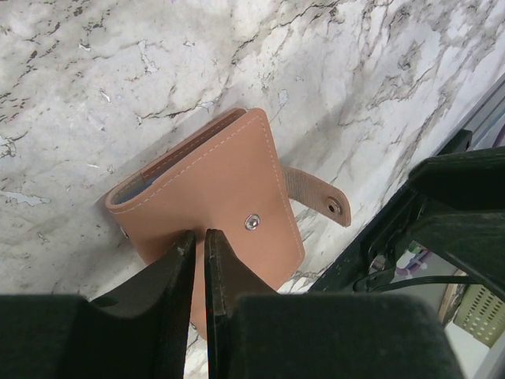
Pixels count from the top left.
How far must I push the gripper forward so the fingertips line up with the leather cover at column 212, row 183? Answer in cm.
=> 1.4 centimeters
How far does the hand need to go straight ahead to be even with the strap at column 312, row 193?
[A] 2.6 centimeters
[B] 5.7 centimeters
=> [A] 2.6 centimeters
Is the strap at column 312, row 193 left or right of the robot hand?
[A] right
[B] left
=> [A] right
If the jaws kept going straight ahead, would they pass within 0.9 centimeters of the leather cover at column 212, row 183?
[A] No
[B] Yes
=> [A] No
